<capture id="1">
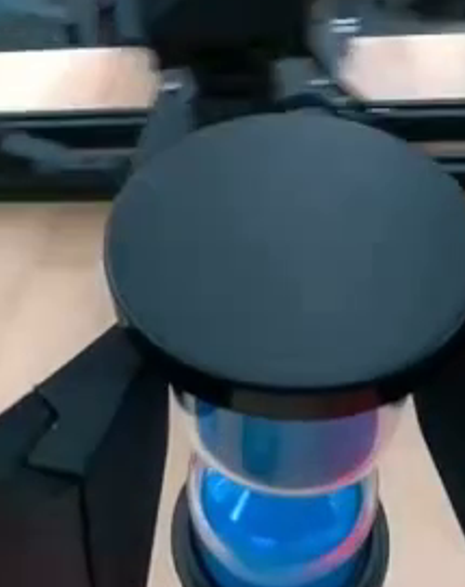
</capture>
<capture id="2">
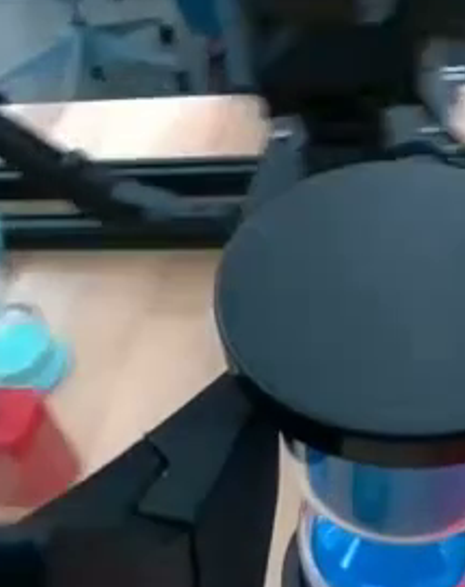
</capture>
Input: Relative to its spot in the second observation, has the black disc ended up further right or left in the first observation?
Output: left
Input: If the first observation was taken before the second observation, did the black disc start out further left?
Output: yes
